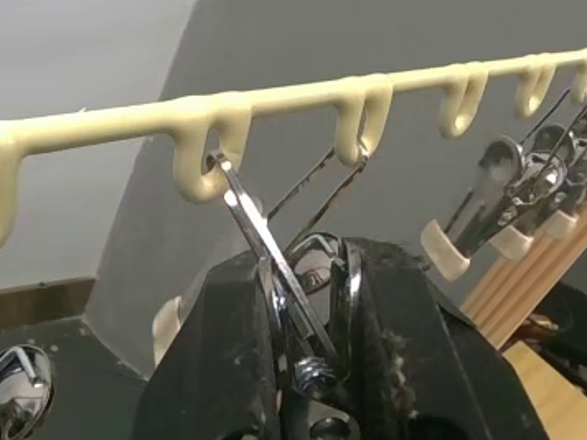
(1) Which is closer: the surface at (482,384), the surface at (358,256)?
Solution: surface at (482,384)
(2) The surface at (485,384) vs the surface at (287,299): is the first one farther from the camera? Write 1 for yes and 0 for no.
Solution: 0
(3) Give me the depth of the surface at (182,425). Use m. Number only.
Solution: 0.065
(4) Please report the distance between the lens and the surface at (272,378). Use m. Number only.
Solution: 0.071
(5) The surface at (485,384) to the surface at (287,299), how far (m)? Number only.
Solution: 0.032
